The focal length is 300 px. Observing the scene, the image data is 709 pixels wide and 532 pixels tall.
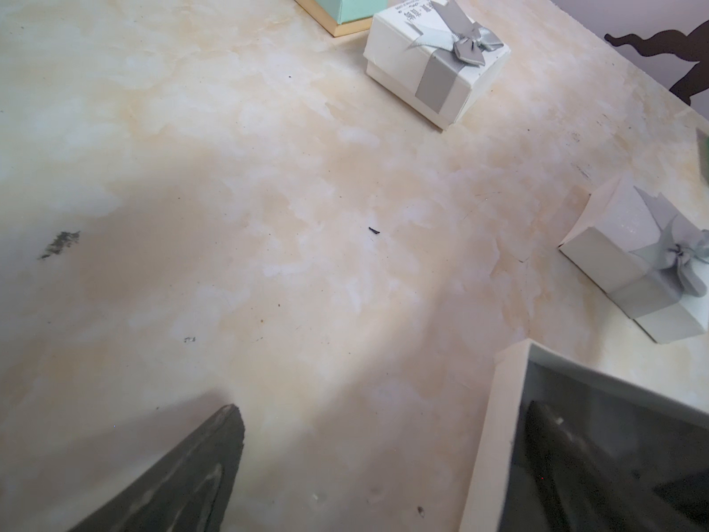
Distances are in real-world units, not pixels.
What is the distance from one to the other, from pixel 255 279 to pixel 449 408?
0.311 ft

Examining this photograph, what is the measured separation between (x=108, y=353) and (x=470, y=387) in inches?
5.33

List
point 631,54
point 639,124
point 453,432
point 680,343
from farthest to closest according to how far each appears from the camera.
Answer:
point 631,54 → point 639,124 → point 680,343 → point 453,432

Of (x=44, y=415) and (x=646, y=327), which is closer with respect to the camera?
(x=44, y=415)

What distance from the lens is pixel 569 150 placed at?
0.757 feet

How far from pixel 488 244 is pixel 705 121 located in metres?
0.45

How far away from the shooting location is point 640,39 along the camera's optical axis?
0.39 meters

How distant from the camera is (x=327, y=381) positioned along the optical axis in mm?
118

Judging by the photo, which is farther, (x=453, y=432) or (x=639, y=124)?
(x=639, y=124)

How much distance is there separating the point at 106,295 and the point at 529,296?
0.19m

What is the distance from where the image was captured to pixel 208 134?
6.10 inches

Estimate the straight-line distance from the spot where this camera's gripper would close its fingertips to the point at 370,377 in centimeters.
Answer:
2.5

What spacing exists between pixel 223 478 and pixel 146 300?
2.53 inches

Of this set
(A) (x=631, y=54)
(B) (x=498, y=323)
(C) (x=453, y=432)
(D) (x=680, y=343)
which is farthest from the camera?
(A) (x=631, y=54)

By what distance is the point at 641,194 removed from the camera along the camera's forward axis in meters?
0.18

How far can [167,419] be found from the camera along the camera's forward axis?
0.339ft

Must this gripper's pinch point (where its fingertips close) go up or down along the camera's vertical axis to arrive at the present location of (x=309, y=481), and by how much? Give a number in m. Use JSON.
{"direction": "down", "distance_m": 0.020}

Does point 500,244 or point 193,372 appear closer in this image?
point 193,372

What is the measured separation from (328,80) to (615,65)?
40.5 centimetres

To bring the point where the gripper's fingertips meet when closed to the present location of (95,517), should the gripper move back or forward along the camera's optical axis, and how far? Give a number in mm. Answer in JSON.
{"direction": "back", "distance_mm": 34}

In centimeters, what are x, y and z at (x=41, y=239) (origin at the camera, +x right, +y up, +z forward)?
(-11.2, 0.9, 11.8)

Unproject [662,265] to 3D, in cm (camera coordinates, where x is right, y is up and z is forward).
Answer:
(16.9, 0.0, 14.8)

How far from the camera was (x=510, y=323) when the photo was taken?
146 mm

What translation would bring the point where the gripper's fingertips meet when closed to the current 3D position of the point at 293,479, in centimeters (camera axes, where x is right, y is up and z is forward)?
(-2.9, -1.9, 0.6)

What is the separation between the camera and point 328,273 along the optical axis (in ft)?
0.45

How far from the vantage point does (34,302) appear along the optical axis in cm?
11.0

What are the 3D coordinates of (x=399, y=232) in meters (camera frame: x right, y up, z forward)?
(0.024, 0.017, 0.155)
